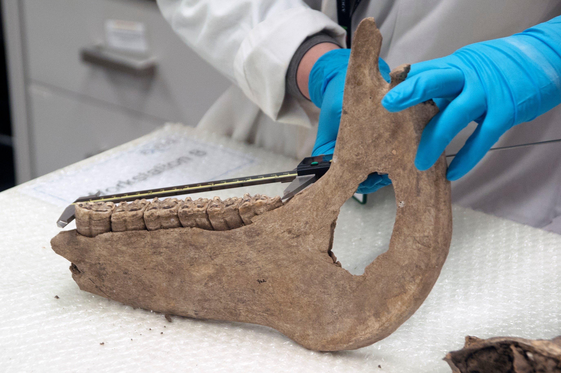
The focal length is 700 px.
How much is the width of the mandible bone at (298, 237)?
~28.2 centimeters

Who's closer to the camera, the caliper scale bar at (211, 185) or the dark sleeve cuff at (298, 57)?
the caliper scale bar

Give the depth of the mandible bone at (298, 237) relative to the camera.
~52.7 centimeters

